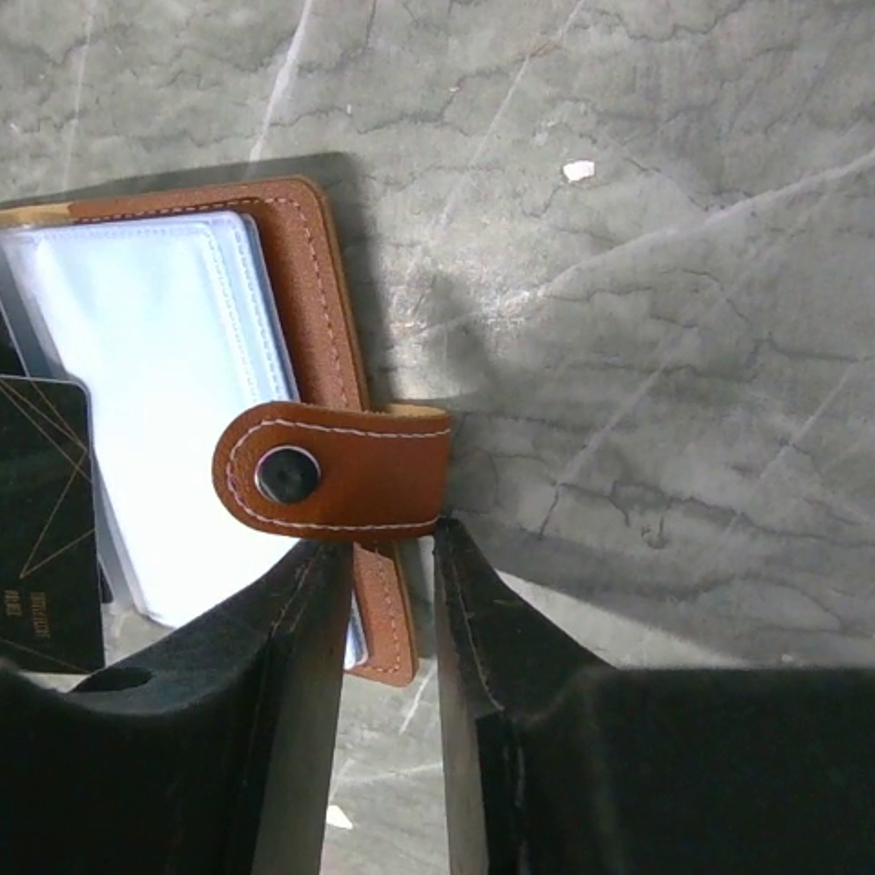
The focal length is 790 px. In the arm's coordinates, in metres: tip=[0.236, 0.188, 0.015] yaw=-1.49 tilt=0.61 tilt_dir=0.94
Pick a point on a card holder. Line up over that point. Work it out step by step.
Card holder: pixel (370, 505)
Going straight down, the gripper lands at: (409, 513)
Offset right in the image ≈ 0.004 m
Offset up in the image ≈ 0.015 m
Image right, in the arm's axes = (cos(yaw), sin(yaw)) = (cos(-1.49), sin(-1.49)) = (0.081, -0.997)
Image up, in the arm's axes = (-sin(yaw), cos(yaw)) = (0.997, 0.081)
Move = offset right × image right + offset up × image up = 0.004 × (0.081, -0.997) + 0.015 × (0.997, 0.081) = (0.015, -0.003) m
Target = tip + move = (0.236, 0.188) + (0.015, -0.003) = (0.251, 0.185) m
Distance to move = √(0.015² + (-0.003)²) = 0.015 m
Lined up to begin with (within 0.02 m)? 0.015 < 0.02, so yes
